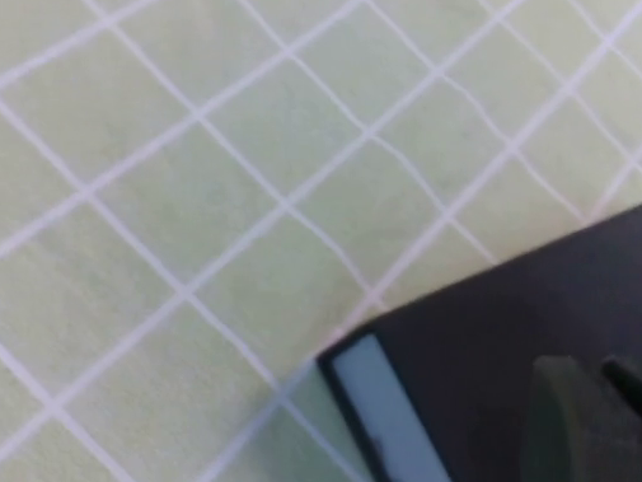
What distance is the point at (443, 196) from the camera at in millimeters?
Maybe 275 mm.

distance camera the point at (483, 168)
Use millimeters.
It's 288 mm away.

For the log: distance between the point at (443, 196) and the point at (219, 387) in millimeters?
Estimated: 111 mm.

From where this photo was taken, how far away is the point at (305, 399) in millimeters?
It's about 221 mm away.

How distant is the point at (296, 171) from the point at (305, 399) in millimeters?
I'd say 76 mm.

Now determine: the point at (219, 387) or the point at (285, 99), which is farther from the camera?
the point at (285, 99)

